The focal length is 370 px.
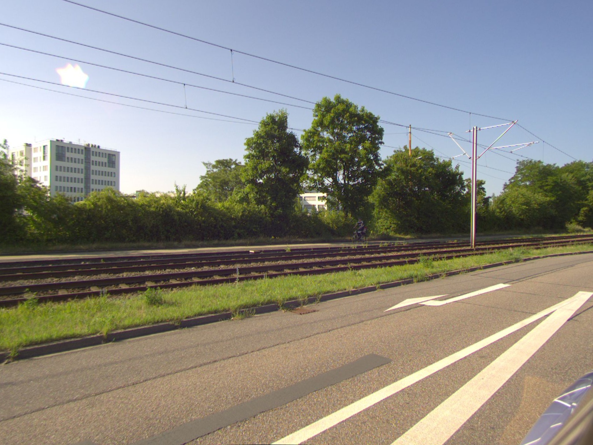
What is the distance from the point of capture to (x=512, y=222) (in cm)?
5443

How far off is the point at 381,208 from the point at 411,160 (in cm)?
547

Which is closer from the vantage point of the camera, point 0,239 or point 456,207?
point 0,239

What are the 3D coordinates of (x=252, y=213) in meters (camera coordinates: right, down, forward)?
(-3.12, -0.59, 26.07)

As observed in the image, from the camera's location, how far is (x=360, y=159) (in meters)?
29.6

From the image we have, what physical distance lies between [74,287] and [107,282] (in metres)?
0.79

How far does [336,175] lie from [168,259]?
21378 mm

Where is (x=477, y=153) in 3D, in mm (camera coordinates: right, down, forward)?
(11209, -4107, 23685)

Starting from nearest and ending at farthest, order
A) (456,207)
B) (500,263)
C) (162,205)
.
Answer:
1. (500,263)
2. (162,205)
3. (456,207)

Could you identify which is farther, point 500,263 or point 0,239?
point 0,239

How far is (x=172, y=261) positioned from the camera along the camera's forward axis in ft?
44.7

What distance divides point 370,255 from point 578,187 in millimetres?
69372

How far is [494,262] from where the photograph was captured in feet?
45.1

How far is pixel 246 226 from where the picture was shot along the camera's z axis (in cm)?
2502

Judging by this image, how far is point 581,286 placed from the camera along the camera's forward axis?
9.16 meters

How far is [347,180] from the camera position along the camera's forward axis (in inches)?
1287

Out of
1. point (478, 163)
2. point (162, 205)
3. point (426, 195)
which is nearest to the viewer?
point (162, 205)

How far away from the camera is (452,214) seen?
42563mm

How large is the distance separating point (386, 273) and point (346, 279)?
1747 millimetres

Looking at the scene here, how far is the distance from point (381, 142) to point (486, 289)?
2411 cm

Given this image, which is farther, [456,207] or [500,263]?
[456,207]

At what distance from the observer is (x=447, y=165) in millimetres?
41500

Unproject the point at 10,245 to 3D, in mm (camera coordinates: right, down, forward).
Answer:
(-13375, 1046, 16320)
